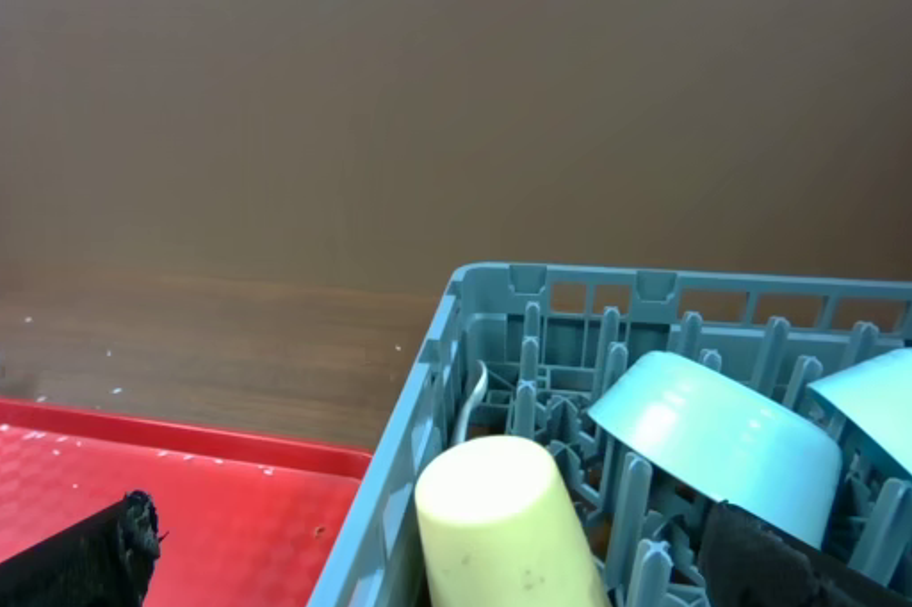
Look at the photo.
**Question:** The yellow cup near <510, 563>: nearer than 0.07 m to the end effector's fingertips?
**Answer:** no

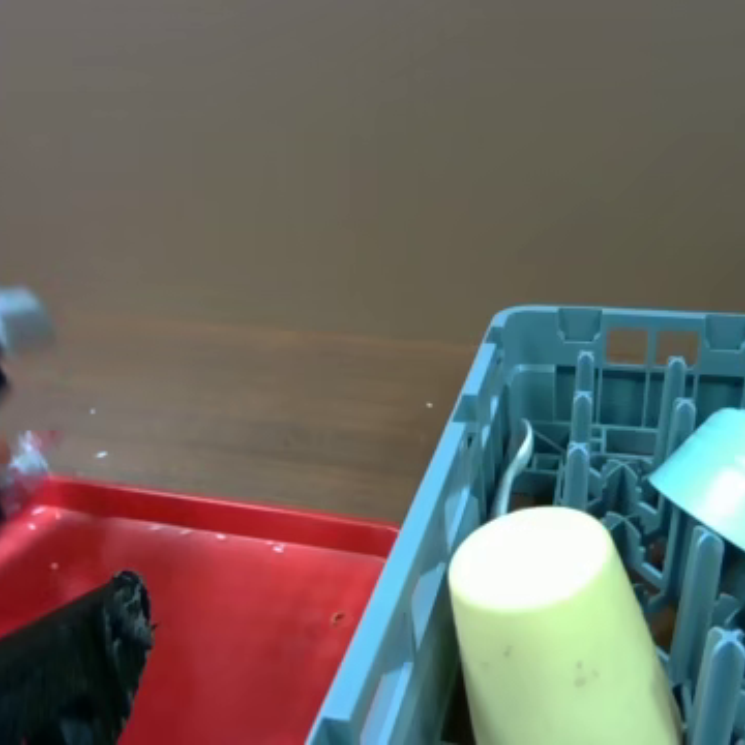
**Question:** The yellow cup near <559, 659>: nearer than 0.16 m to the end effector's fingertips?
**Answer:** yes

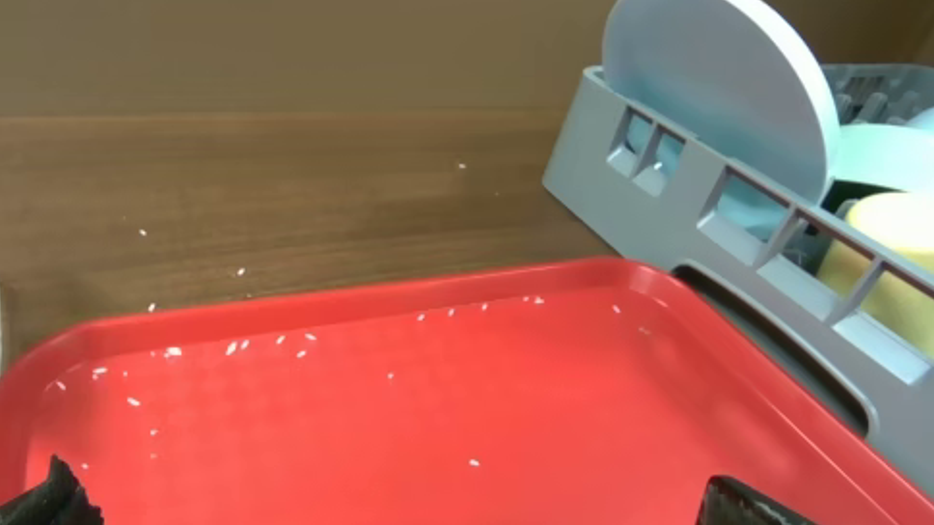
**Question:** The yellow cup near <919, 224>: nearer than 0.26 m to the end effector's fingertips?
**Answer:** no

